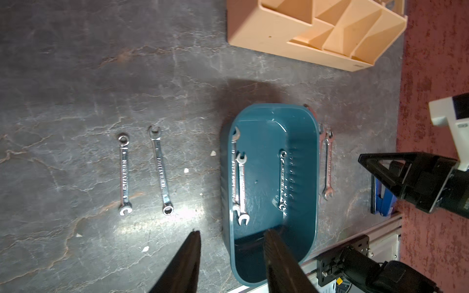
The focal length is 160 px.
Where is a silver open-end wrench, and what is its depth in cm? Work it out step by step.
Position in the image: (241, 160)
Opposite edges: (241, 157), (243, 219)
Size in the image = sqrt((243 - 241)^2 + (219 - 157)^2) = 62 px
Physical size: about 10.4 cm
Depth = focal length * physical size / size in the image = 160 * 10.4 / 62 = 26.8 cm
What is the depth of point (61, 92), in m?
0.188
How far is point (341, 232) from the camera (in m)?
0.435
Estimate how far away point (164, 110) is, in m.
0.235
